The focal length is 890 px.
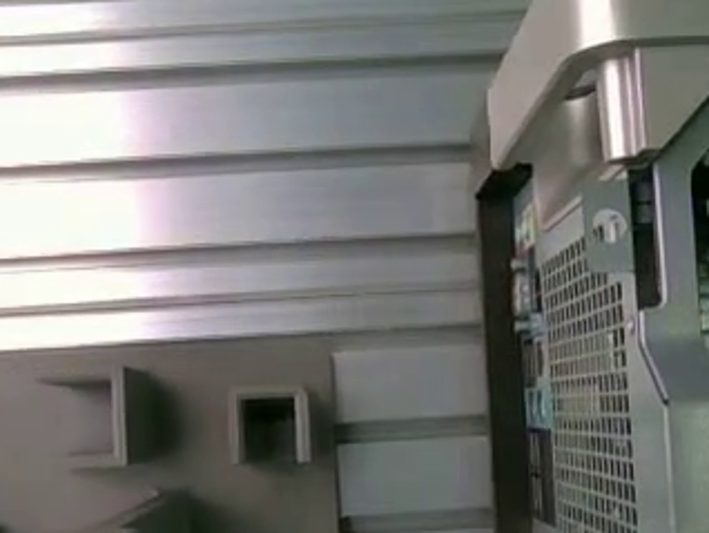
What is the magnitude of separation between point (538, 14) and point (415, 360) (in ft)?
0.541

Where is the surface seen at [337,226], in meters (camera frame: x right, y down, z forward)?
(-0.007, -0.017, 0.390)

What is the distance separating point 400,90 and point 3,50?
0.174 meters

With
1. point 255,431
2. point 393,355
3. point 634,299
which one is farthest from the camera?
point 393,355

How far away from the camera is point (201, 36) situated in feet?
1.319

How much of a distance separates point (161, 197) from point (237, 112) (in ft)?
0.163

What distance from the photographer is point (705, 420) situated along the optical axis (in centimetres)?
21.0

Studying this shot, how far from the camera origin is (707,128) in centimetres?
23.8

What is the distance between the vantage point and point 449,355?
0.382 m

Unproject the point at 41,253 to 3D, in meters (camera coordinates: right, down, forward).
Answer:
(-0.135, -0.005, 0.384)

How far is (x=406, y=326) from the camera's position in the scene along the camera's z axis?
38.4cm

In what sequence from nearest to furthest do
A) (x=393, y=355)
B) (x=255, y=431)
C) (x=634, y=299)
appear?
(x=634, y=299) → (x=255, y=431) → (x=393, y=355)

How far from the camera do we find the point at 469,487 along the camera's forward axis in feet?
1.224

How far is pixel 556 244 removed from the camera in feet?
1.009

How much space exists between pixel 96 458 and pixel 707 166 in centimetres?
26.5

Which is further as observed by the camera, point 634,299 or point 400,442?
point 400,442

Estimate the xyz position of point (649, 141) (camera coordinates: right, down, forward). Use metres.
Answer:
(0.073, -0.030, 0.225)

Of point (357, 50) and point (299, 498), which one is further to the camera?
point (357, 50)

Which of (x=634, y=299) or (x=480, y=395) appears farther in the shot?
(x=480, y=395)

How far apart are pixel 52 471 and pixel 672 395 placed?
259 mm

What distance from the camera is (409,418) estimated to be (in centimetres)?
37.7

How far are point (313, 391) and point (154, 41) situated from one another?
0.552ft

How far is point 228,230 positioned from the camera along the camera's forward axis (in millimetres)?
388
